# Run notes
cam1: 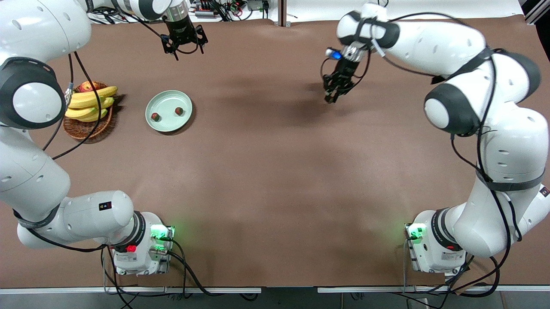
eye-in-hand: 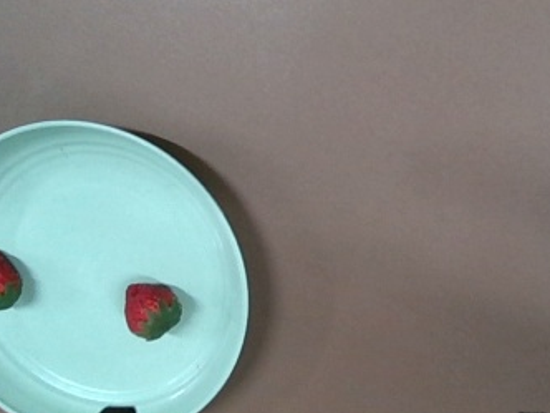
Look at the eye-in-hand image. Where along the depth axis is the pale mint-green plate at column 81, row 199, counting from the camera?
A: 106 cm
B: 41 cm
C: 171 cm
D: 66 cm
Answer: B
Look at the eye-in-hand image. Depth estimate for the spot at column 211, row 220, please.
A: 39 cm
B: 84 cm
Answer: A
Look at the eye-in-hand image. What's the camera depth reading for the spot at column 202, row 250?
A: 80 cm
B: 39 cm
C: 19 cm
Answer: B
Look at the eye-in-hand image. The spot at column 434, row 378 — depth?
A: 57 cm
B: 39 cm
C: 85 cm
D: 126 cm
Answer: B
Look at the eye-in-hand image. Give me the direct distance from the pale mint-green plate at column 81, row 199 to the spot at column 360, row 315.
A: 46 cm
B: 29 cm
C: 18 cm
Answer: C
